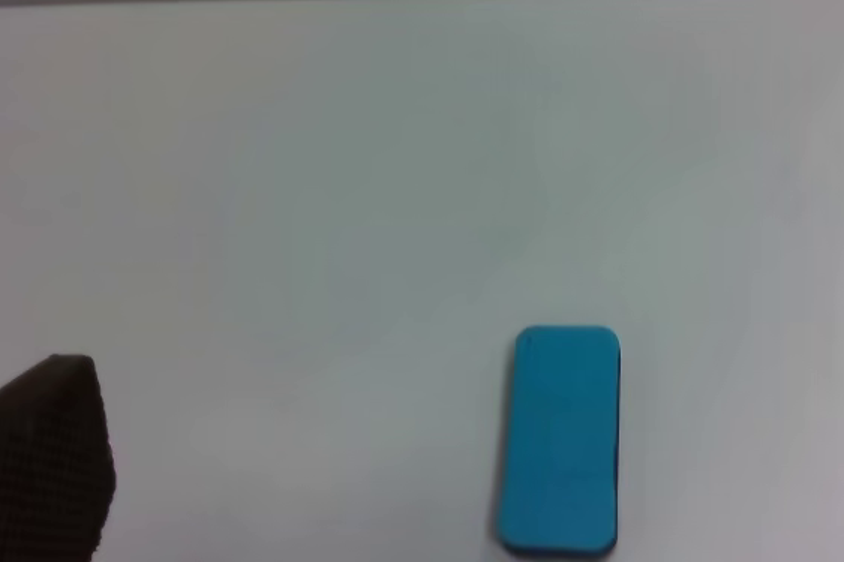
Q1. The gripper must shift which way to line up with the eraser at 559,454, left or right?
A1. right

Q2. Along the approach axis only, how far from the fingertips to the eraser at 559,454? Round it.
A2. 25 centimetres

